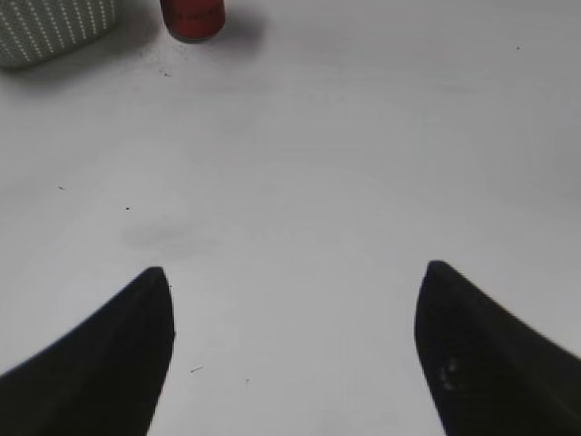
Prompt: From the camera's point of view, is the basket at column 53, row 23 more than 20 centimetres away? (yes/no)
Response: yes

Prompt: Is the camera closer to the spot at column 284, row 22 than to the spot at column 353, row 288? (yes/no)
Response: no

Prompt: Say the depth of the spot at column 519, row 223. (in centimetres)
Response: 35.9

